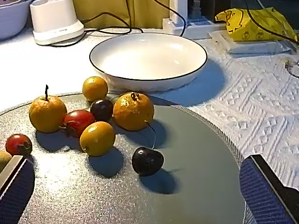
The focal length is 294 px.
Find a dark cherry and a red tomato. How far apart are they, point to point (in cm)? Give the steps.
Dark cherry: at (147, 161), depth ~ 25.1 cm
Red tomato: at (18, 145), depth ~ 26.2 cm
Difference across the image ~ 12.3 cm
Depth difference = 26.2 - 25.1 = 1.1 cm
Distance = sqrt(difference across the image**2 + depth difference**2) = sqrt(12.3**2 + 1.1**2) = 12.3 cm
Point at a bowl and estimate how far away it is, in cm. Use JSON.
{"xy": [148, 61], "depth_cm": 47.0}
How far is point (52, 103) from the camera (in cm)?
30.5
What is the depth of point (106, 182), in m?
0.251
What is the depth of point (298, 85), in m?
0.395
